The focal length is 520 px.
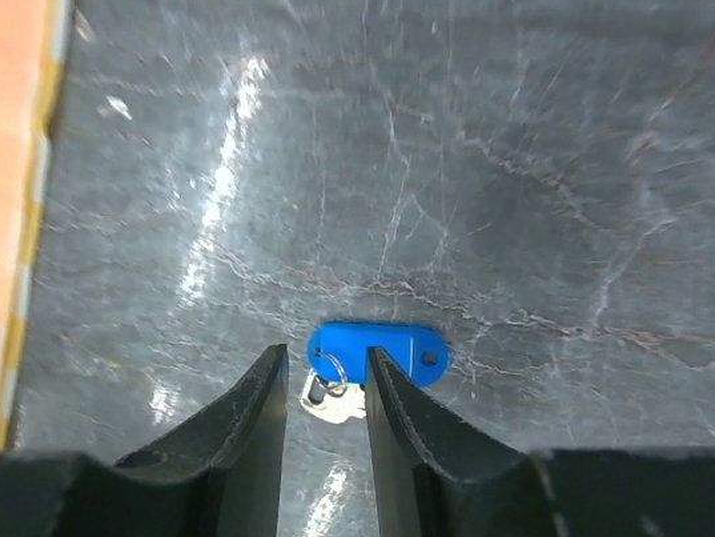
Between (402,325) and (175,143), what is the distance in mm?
98

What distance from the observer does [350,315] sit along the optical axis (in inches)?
7.14

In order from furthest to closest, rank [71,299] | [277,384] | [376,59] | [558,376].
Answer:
[71,299] > [558,376] > [376,59] > [277,384]

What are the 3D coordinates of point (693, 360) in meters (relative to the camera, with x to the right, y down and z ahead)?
(0.106, 0.029, 0.167)

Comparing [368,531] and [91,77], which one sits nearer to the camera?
[91,77]

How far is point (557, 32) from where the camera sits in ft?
0.475

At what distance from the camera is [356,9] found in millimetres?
151

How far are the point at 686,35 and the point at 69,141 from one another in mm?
190

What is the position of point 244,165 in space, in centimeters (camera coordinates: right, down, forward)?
(-3.7, -3.4, 17.0)

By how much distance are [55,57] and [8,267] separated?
82 millimetres

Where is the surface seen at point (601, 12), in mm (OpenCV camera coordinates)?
(64, -68, 142)

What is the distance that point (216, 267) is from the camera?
0.184 meters

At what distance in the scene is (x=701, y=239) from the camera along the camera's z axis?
6.13 inches

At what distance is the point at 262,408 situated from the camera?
97 mm

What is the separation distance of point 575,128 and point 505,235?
0.036 meters

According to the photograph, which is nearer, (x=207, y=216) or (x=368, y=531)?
(x=207, y=216)

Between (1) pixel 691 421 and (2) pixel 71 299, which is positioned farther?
(2) pixel 71 299

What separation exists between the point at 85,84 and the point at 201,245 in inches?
2.56

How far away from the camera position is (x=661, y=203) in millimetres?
154

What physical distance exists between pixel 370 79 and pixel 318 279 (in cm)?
6.6

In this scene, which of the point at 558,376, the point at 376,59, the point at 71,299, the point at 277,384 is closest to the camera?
the point at 277,384

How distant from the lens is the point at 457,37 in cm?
14.9

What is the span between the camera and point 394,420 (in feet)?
0.303
